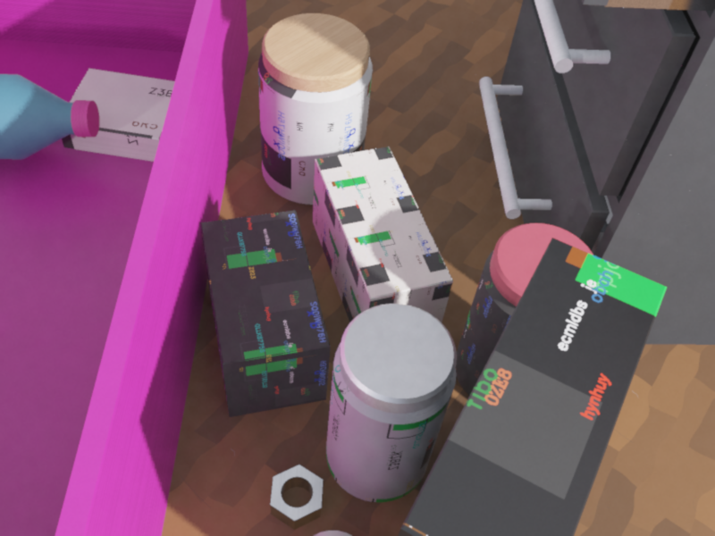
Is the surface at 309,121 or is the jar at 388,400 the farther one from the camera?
the surface at 309,121
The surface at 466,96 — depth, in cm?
about 77.7 centimetres
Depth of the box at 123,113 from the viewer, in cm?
about 68.1 centimetres
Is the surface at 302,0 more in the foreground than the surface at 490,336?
no
